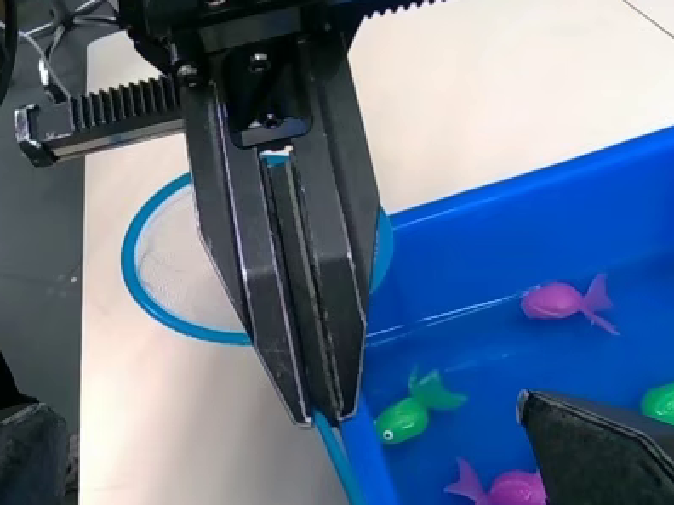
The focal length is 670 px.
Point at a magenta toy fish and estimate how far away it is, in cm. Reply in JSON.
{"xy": [557, 300], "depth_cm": 28.1}
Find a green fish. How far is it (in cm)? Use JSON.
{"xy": [402, 420], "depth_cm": 26.7}
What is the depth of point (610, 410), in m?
0.08
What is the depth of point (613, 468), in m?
0.08
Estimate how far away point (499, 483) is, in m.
0.24
